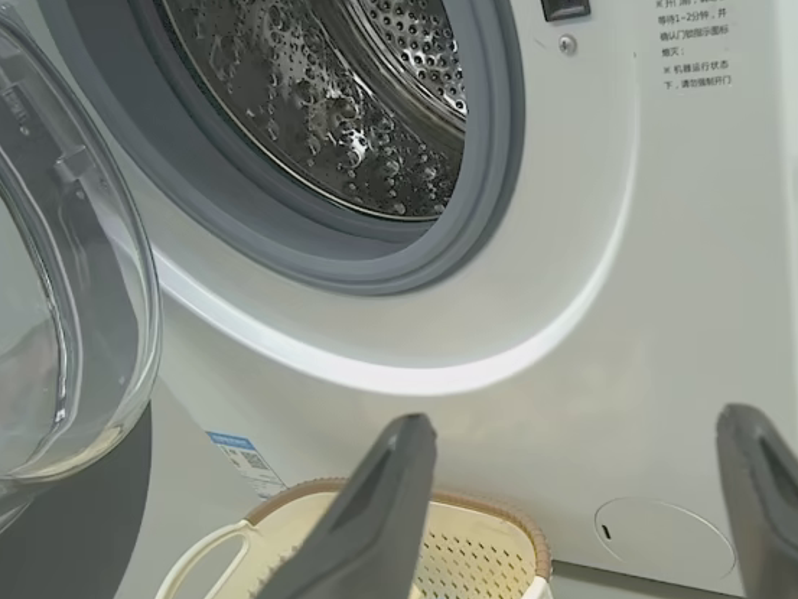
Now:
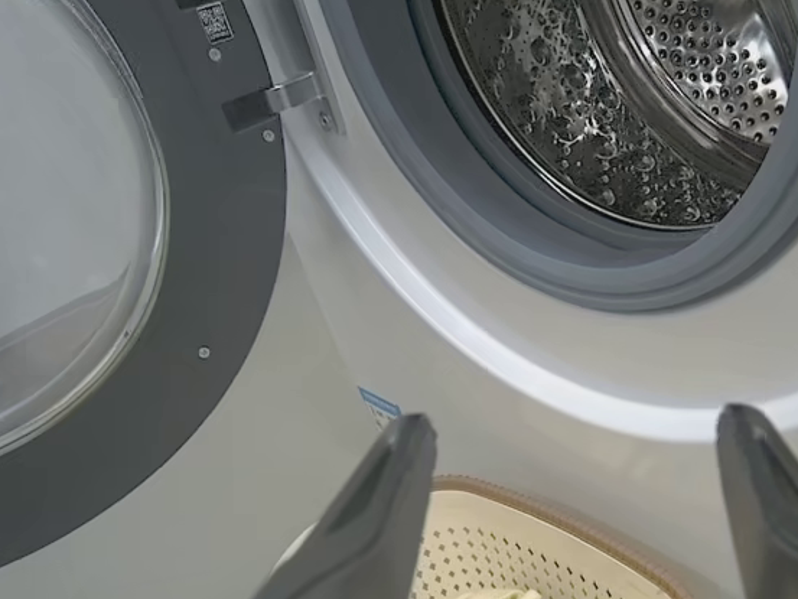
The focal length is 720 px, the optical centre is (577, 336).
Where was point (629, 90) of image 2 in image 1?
[400, 112]
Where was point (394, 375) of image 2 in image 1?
[236, 408]
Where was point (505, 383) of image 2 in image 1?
[333, 384]
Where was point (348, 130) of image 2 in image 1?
[133, 191]
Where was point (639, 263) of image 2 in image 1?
[408, 246]
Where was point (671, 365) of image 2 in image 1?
[461, 327]
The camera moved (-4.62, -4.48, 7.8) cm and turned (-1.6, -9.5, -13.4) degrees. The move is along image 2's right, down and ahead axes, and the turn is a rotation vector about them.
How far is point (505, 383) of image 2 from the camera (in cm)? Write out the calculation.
Match in image 1: (333, 384)
Lens distortion: small
Corrected for the turn = (333, 384) rotated by (1.6, 9.5, 13.4) degrees = (457, 321)
Shift in y = 321 - 383 = -62 px
Pixels from centre = 321 - 336 = -15 px
Depth = (focal length * move down - pixels from centre * move ahead) / shift = (720 * (-4.48) - (-15) * 7.8) / (-62) = (-3225.6 - (-117)) / (-62) = -3108.6 / (-62) = 50.1 cm
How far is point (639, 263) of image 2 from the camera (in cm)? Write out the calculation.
Match in image 1: (408, 246)
Lens distortion: small
Corrected for the turn = (408, 246) rotated by (1.6, 9.5, 13.4) degrees = (556, 205)
Shift in x = 556 - 639 = -83 px
Pixels from centre = 556 - 577 = -21 px
Depth = (focal length * move right - pixels from centre * move ahead) / shift = (720 * (-4.62) - (-21) * 7.8) / (-83) = (-3326.4 - (-163.8)) / (-83) = -3162.6 / (-83) = 38.1 cm
